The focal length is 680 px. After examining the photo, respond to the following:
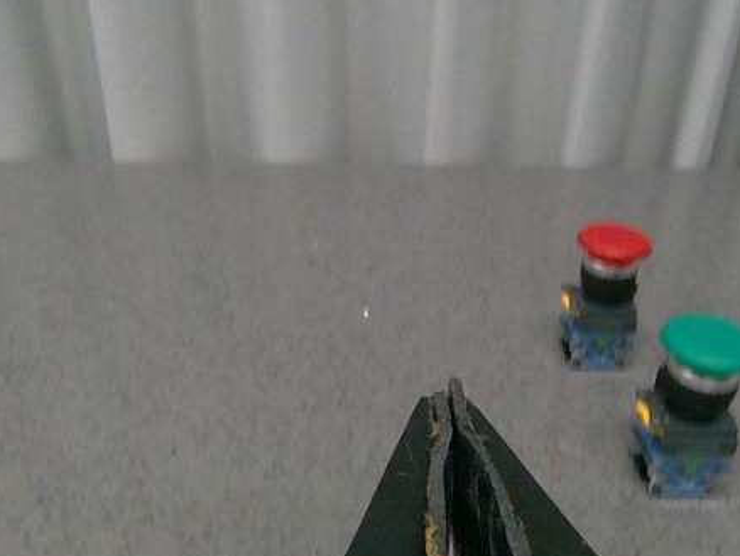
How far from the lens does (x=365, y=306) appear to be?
438 mm

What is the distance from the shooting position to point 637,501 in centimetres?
29.6

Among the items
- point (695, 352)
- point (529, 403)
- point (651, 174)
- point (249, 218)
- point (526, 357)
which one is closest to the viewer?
point (695, 352)

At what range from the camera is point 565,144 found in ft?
2.242

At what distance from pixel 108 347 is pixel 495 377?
22.4cm

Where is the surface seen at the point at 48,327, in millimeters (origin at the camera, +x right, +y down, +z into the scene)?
(-198, 30, 414)

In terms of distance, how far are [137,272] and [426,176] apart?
30.4cm

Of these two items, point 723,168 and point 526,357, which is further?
point 723,168

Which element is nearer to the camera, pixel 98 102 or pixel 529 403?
pixel 529 403

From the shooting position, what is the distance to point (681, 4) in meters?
0.629

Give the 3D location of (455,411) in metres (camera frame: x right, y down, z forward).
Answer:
(0.012, 0.018, 0.092)

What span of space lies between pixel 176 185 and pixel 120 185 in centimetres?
5.4

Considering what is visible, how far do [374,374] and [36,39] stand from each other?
51.8 cm

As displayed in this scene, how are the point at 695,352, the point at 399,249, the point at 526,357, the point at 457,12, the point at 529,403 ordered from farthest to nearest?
the point at 457,12, the point at 399,249, the point at 526,357, the point at 529,403, the point at 695,352

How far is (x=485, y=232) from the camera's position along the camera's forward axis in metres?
0.541

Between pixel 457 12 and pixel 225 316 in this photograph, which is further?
pixel 457 12

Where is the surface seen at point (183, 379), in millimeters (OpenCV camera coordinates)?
(-102, 55, 370)

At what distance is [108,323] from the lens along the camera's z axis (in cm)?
41.8

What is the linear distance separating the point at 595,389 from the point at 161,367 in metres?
0.240

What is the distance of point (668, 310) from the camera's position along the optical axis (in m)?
0.436

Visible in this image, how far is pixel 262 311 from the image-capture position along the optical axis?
16.97 inches

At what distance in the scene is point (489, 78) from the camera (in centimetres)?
65.4

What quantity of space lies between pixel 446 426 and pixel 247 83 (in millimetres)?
624
